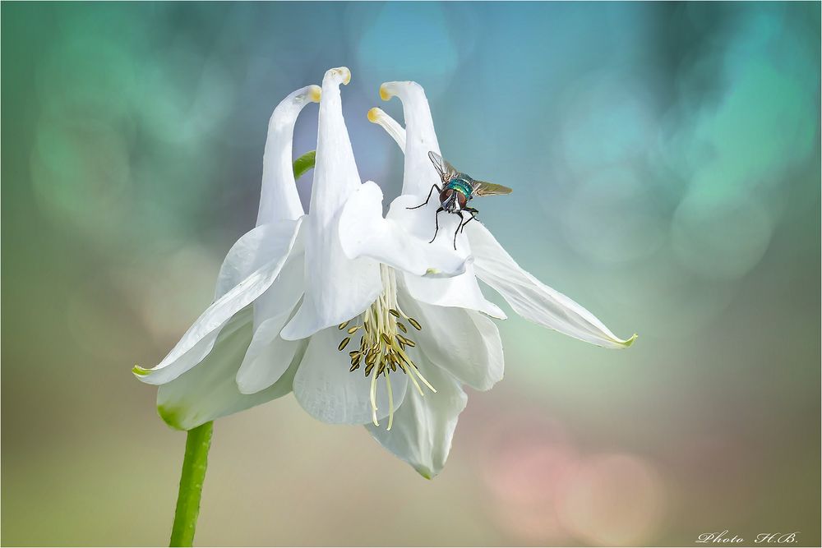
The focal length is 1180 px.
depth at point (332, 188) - 139 millimeters.
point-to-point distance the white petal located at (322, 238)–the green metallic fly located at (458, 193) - 17 millimeters.
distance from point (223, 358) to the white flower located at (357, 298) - 26 millimeters.
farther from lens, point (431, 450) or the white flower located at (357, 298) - Point (431, 450).
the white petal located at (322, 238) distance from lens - 138 millimeters.
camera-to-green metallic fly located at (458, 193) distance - 142 millimeters.
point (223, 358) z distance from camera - 153 millimeters.
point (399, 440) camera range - 163 millimeters.
